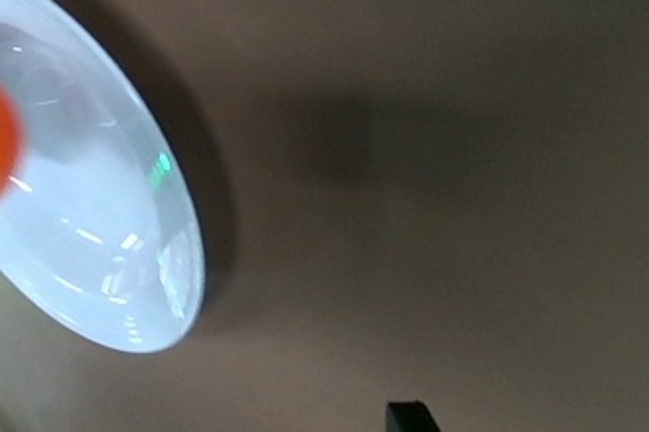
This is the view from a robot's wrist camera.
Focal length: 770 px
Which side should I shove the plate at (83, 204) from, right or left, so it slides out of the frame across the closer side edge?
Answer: right
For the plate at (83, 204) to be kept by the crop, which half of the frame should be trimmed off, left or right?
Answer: right
